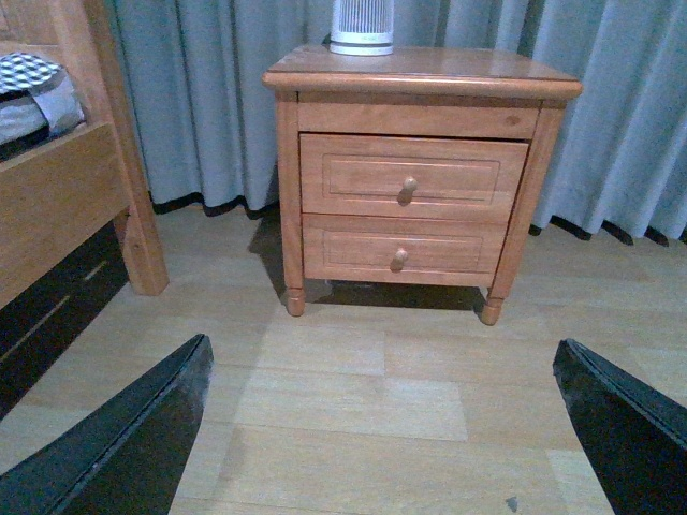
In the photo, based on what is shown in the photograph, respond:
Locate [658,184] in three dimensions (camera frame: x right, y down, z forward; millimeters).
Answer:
(756, -191, 1017)

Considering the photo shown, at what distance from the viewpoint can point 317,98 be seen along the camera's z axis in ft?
2.10

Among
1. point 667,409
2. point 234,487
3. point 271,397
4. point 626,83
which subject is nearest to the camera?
point 667,409

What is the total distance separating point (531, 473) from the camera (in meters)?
0.61

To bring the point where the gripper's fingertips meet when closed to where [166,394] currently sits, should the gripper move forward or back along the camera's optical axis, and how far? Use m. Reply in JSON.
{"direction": "back", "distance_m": 0.023}

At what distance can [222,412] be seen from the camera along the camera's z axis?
695 millimetres

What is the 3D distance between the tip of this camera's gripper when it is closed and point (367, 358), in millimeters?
727

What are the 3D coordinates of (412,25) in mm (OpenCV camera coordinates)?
(148, -508, 905)

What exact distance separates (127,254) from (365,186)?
1.666 ft

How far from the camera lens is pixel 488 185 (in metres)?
0.71

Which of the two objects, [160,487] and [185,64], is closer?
[160,487]

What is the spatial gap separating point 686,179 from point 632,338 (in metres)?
0.46

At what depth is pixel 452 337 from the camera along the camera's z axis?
2.842ft

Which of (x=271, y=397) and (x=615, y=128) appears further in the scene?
(x=615, y=128)

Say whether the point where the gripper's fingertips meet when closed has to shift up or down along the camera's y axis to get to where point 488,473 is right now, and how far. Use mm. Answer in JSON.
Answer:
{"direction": "down", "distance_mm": 283}

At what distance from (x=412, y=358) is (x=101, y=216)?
0.60 m

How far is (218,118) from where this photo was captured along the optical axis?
1052 millimetres

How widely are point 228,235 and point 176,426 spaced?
1155 mm

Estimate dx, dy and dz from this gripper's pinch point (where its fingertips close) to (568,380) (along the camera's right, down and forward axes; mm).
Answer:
(42, 5, -6)

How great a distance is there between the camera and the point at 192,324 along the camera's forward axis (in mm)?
876

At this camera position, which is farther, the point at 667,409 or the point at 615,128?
the point at 615,128

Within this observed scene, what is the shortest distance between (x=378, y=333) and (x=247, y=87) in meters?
0.63

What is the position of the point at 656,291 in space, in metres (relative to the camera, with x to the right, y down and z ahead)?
(0.738, 0.065, 1.000)

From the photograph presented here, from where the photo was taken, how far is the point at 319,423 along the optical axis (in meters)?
0.68

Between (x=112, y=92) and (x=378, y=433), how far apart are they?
0.70m

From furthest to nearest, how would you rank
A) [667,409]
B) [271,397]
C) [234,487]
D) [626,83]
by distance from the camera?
[626,83] > [271,397] > [234,487] > [667,409]

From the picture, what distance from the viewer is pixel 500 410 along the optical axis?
0.71 meters
